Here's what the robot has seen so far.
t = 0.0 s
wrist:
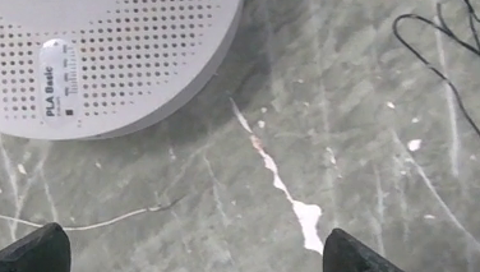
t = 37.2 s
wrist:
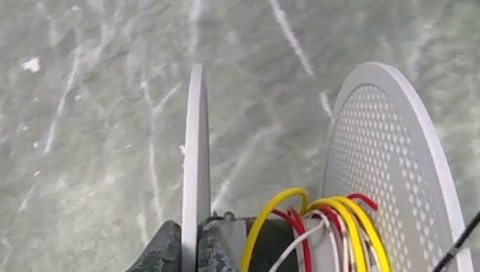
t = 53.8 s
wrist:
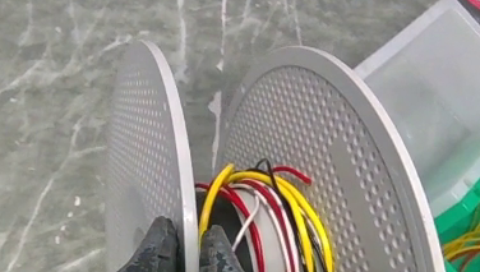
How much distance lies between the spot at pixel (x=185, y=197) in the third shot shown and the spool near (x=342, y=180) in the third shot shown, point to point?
About 3.0 inches.

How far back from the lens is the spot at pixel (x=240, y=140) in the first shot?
I'd estimate 13.7 inches.

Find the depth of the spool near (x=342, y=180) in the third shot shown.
7.7 inches.

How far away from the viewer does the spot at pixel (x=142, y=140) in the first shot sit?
Around 13.6 inches.

